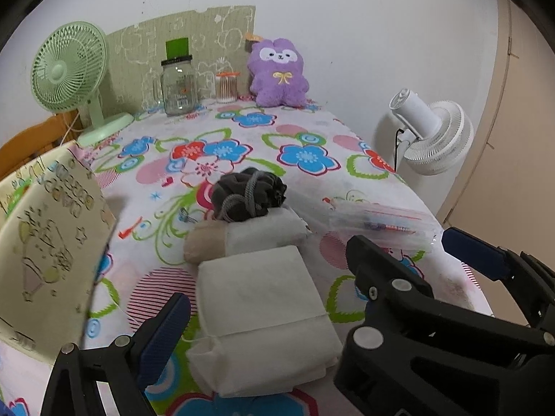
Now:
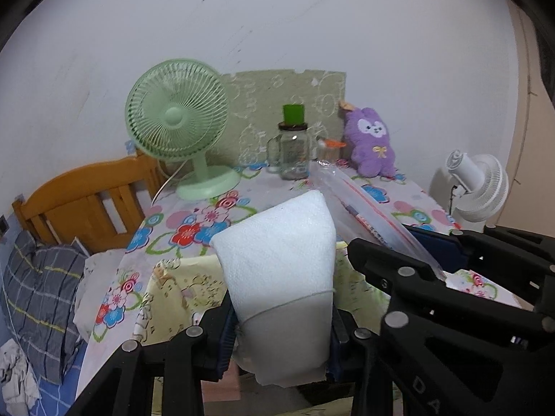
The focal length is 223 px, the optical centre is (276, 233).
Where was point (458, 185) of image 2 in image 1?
[405, 129]
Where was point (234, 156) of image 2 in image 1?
[138, 103]
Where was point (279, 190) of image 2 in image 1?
[154, 126]
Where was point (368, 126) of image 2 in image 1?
[271, 53]
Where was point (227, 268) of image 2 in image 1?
moved
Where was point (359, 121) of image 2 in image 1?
[262, 50]
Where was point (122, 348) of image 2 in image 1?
on the gripper
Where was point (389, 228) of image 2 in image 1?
moved
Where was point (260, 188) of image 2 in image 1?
[140, 127]
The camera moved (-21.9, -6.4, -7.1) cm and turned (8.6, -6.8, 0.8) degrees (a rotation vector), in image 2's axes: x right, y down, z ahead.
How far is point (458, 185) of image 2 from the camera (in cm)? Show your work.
Match in image 1: (405, 129)
Lens distortion: too large to triangulate
Estimated depth ≈ 60.0 cm
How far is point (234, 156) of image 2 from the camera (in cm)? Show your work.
Match in image 1: (138, 103)
Lens distortion: too large to triangulate
Estimated depth ≈ 63.4 cm
